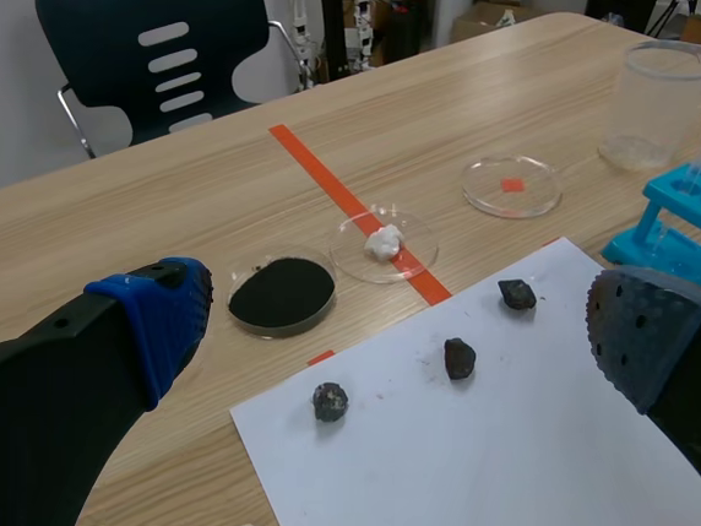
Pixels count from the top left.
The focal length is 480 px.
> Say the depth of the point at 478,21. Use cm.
206.8cm
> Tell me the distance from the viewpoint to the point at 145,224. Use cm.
45.6cm
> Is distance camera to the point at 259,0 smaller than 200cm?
yes
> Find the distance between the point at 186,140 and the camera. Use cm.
56.5cm
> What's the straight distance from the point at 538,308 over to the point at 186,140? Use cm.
42.9cm
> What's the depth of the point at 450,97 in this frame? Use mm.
598mm
